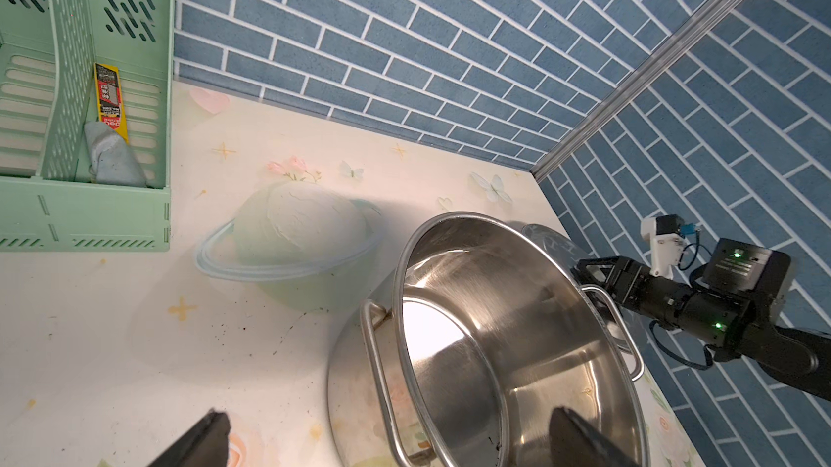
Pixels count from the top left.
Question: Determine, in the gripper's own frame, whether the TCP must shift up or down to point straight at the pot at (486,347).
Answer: Down

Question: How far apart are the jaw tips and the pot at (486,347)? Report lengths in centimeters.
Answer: Roughly 38.3cm

